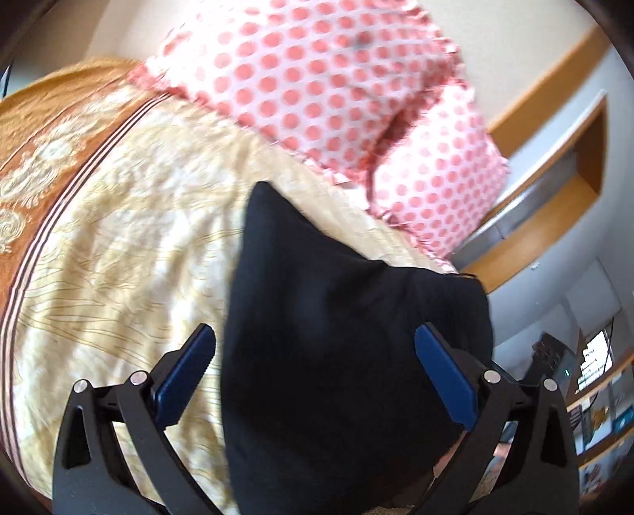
How far does the point at (239, 325) lie from the point of view of this shot, in metres?
around 0.151 metres
Distance of the point at (455, 245) from the lens, in metres?
around 0.624 metres
Estimate how far from the lens the point at (171, 317) is. [metres]
around 0.130 metres
